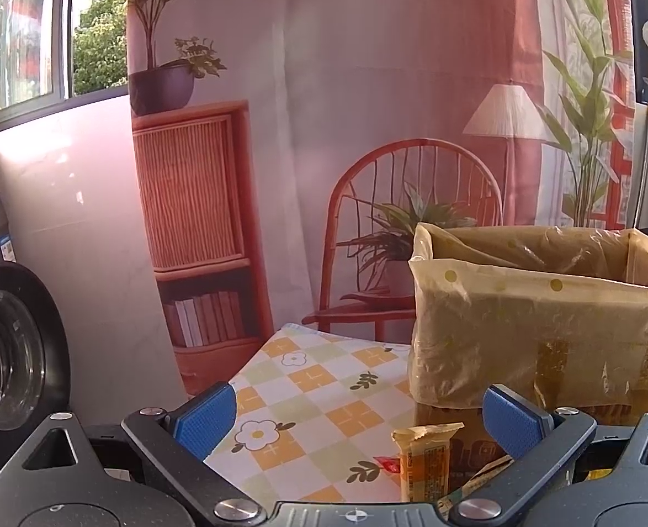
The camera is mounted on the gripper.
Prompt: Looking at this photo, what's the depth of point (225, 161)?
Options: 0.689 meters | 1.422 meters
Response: 0.689 meters

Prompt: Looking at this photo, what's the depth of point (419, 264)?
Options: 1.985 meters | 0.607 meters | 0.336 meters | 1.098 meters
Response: 0.336 meters

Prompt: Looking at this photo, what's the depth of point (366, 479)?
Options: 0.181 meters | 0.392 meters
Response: 0.392 meters

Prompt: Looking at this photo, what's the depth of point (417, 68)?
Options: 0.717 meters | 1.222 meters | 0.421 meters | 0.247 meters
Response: 0.717 meters

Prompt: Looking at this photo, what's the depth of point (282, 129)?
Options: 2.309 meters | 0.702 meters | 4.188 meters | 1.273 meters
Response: 0.702 meters

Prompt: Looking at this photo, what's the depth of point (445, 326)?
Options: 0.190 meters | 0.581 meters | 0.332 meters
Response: 0.332 meters

